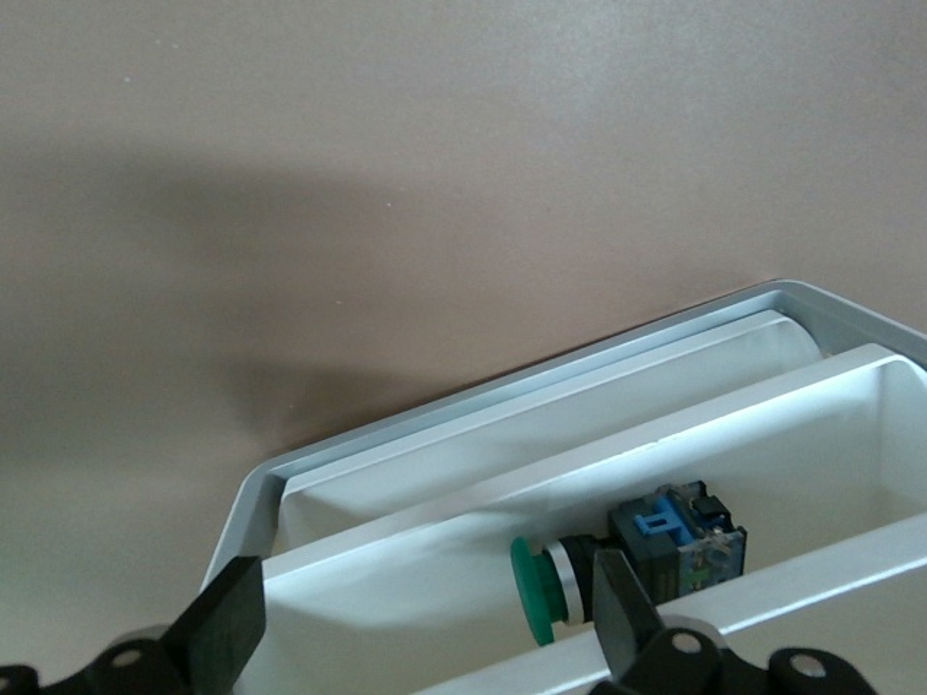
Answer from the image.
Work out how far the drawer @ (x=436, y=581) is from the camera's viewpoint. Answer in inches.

Roughly 8.1 inches from the viewpoint.

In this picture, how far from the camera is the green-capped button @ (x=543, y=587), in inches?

7.4 inches, roughly.

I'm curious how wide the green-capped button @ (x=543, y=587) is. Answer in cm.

The green-capped button @ (x=543, y=587): about 1.4 centimeters.

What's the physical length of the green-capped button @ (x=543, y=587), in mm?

32 millimeters or so.

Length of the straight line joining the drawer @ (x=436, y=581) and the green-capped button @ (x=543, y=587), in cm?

~4.1 centimeters

